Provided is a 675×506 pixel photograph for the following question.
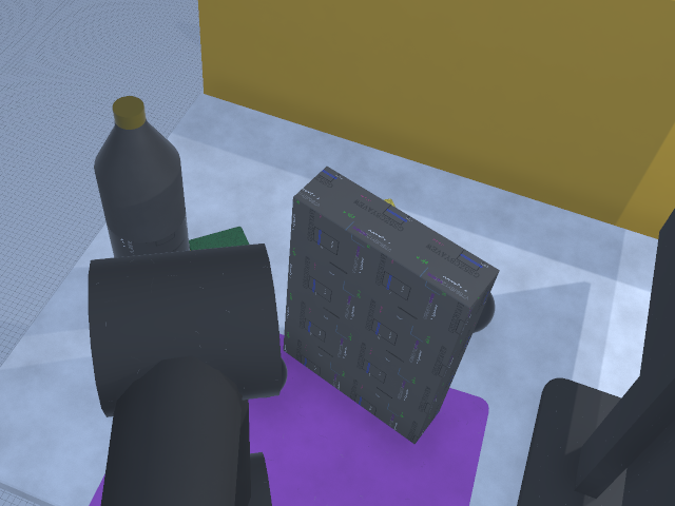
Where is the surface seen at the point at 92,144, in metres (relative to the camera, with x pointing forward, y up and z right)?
(2.399, 0.331, -0.750)

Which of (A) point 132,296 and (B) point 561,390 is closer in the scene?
(A) point 132,296

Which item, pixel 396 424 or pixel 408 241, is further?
pixel 396 424

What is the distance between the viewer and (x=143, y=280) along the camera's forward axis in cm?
46.1

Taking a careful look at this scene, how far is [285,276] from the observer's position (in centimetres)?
102.7

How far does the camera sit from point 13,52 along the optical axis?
2.62 meters

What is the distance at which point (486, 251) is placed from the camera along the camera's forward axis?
108.2 centimetres

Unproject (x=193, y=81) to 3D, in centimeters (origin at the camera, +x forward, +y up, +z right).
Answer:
(260.9, 56.8, -47.7)

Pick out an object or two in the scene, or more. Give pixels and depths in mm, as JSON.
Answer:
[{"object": "box", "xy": [379, 302], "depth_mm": 757}, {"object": "bottle", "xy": [140, 186], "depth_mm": 784}]

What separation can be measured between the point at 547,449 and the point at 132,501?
0.60 metres

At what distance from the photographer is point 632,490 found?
0.77 m

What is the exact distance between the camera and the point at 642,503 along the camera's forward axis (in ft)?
2.38

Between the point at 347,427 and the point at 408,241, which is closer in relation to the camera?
the point at 408,241

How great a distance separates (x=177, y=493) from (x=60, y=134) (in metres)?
2.19

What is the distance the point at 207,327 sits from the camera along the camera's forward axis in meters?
0.45

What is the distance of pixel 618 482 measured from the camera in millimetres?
886

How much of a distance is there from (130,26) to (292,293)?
7.166ft

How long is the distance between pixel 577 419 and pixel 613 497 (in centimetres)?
9.4
